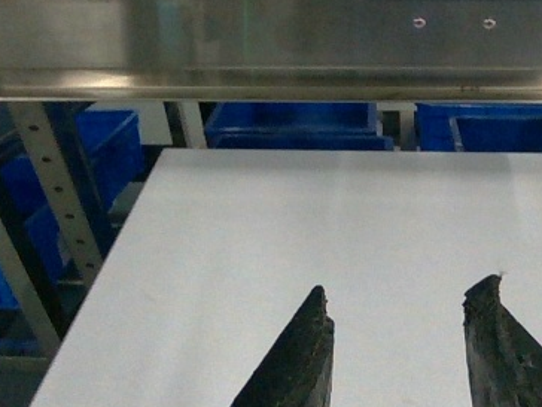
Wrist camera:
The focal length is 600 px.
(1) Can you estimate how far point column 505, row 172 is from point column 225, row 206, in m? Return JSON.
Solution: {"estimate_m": 0.267}
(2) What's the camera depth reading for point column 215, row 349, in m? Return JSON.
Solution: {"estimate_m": 0.442}
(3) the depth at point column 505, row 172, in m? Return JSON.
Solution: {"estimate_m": 0.558}
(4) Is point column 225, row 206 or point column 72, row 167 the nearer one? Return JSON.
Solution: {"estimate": "point column 225, row 206"}
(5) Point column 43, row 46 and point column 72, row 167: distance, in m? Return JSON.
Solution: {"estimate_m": 0.312}
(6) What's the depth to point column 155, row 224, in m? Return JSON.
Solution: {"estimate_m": 0.550}
